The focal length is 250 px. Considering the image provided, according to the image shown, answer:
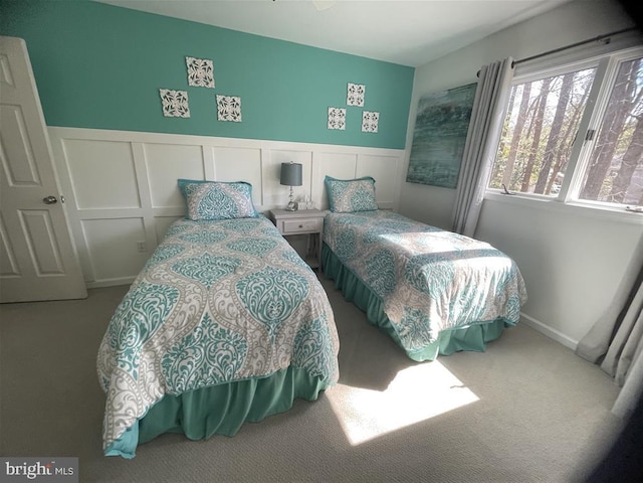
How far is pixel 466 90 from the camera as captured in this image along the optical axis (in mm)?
2533

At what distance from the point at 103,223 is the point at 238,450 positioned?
94.3 inches

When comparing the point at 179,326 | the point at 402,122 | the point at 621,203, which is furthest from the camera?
the point at 402,122

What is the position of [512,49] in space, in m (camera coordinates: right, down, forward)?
(1.63, -1.63, 2.15)

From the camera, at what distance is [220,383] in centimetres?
116

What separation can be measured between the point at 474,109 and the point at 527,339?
2.06 meters

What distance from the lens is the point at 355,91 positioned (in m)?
2.93

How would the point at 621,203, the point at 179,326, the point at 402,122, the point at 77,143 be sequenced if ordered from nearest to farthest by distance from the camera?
the point at 179,326 < the point at 621,203 < the point at 77,143 < the point at 402,122

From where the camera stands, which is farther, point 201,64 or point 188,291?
point 201,64

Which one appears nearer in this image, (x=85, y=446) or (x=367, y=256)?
(x=85, y=446)

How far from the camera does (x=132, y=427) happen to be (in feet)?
3.20

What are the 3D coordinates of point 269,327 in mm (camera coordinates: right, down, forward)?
(-243, 404, 1187)

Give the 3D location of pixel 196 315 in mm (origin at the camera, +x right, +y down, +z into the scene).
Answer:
(-537, 317, 1083)

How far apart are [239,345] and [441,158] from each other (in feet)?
9.21

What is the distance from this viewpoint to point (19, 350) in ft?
5.57

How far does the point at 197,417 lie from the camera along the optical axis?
121cm

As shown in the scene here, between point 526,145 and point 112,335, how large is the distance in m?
3.18

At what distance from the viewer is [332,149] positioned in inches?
119

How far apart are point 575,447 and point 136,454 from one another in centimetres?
207

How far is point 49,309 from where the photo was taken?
2143 millimetres

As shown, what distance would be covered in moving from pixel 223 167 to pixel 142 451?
7.57ft

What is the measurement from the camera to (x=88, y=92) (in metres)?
2.12
